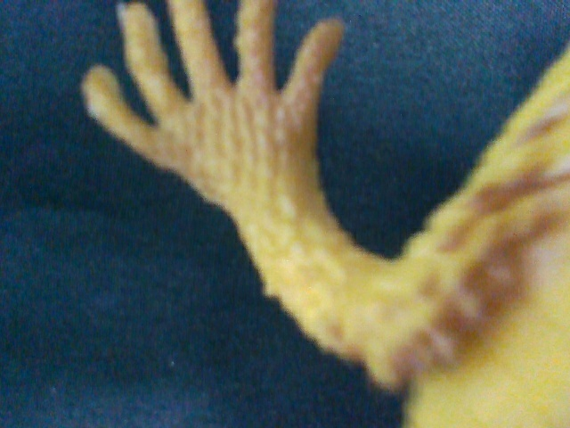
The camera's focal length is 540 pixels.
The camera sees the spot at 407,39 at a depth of four inches.
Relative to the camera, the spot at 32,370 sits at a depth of four inches.
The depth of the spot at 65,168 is four inches.
